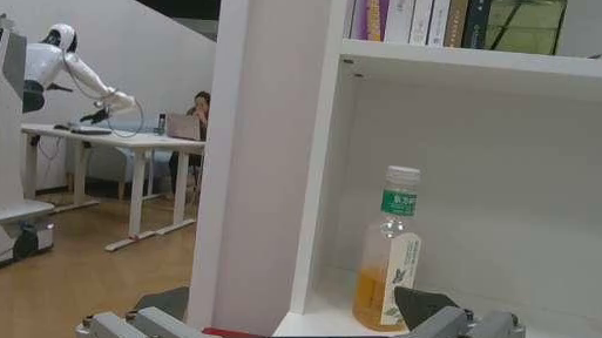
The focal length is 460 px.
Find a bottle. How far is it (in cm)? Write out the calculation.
Pixel: (391, 242)
Edges: (364, 243), (417, 253)
Apparent size = sqrt((417 - 364)^2 + (253 - 243)^2) = 54 px
True size ≈ 6.5 cm
Distance = focal length * true size / apparent size = 460 * 6.5 / 54 = 55.4 cm
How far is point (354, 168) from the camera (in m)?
0.789
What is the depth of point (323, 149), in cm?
56.0
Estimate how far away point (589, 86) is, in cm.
53.9
